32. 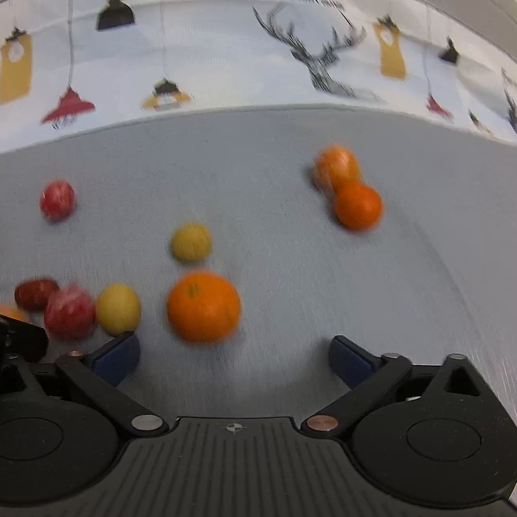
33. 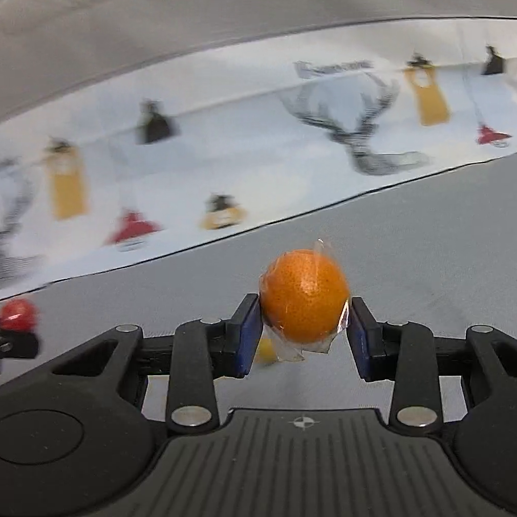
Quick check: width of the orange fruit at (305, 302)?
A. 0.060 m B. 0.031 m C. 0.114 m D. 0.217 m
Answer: B
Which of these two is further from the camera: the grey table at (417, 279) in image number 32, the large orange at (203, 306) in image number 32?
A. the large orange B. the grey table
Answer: B
